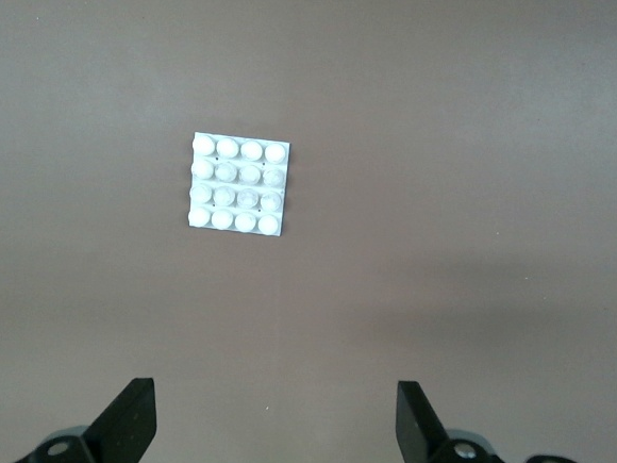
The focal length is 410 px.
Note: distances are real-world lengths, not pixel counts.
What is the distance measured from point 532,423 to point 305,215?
18.44 inches

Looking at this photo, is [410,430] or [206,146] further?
[206,146]

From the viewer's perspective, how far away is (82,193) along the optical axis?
0.575 meters

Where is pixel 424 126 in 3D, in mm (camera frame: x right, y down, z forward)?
(155, -140, 551)

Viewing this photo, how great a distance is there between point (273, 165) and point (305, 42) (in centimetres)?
16.4

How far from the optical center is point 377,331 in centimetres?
59.9

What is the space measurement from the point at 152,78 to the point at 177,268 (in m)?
0.262

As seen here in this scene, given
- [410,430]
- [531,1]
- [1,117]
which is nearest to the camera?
[410,430]

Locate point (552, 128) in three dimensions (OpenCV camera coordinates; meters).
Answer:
(0.325, -0.137, 0.548)

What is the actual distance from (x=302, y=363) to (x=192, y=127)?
0.372 meters

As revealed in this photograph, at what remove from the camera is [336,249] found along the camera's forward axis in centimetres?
58.1

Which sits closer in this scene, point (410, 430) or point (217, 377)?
point (410, 430)

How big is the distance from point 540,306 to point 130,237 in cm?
59.7

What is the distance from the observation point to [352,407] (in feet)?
2.031

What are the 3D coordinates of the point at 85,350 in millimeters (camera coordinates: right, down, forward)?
(-337, 180, 613)

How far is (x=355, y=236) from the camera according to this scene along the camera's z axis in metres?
0.577

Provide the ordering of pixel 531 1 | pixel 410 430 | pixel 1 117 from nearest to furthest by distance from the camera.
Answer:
pixel 410 430
pixel 531 1
pixel 1 117

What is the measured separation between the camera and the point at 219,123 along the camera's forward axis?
0.556 metres

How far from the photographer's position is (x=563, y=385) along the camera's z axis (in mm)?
606

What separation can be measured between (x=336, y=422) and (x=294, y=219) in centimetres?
31.9

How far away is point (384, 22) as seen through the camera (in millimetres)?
530

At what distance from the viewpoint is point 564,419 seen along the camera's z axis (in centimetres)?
61.5

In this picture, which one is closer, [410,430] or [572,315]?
[410,430]
